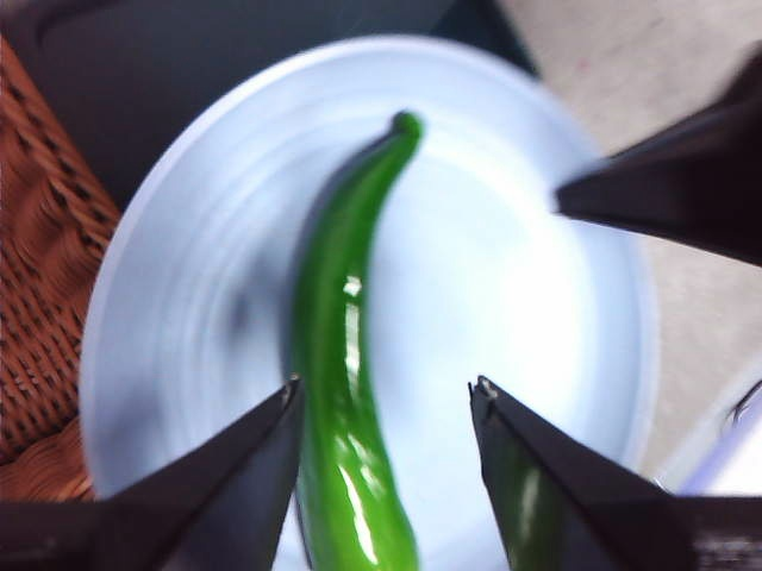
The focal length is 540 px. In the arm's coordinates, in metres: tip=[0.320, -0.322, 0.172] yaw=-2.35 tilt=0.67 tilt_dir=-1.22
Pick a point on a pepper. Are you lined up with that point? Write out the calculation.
Pepper: at (345, 393)
Spot straight below the gripper: (337, 402)
Offset right in the picture ≈ 0.003 m
Offset up in the picture ≈ 0.003 m
Picture right, in the arm's axes = (cos(yaw), sin(yaw)) = (cos(-2.35), sin(-2.35)) = (-0.703, -0.711)
Picture up, in the arm's axes = (-sin(yaw), cos(yaw)) = (0.711, -0.703)
Move = offset right × picture right + offset up × picture up = 0.003 × (-0.703, -0.711) + 0.003 × (0.711, -0.703) = (0.000, -0.004) m
New position = tip + move = (0.320, -0.322) + (0.000, -0.004) = (0.320, -0.326) m
Length of the move = √(0.000² + (-0.004)²) = 0.004 m
Lined up (within 0.02 m)? 0.004 < 0.02, so yes
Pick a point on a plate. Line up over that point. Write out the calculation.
Plate: at (177, 296)
Spot straight below the gripper: (337, 402)
Offset right in the picture ≈ -0.054 m
Offset up in the picture ≈ 0.036 m
Picture right, in the arm's axes = (cos(yaw), sin(yaw)) = (cos(-2.35), sin(-2.35)) = (-0.703, -0.711)
Picture up, in the arm's axes = (-sin(yaw), cos(yaw)) = (0.711, -0.703)
Move = offset right × picture right + offset up × picture up = -0.054 × (-0.703, -0.711) + 0.036 × (0.711, -0.703) = (0.064, 0.013) m
New position = tip + move = (0.320, -0.322) + (0.064, 0.013) = (0.384, -0.309) m
Length of the move = √(0.064² + 0.013²) = 0.065 m
Lined up before moving (within 0.02 m)? 0.065 ≥ 0.02, so no
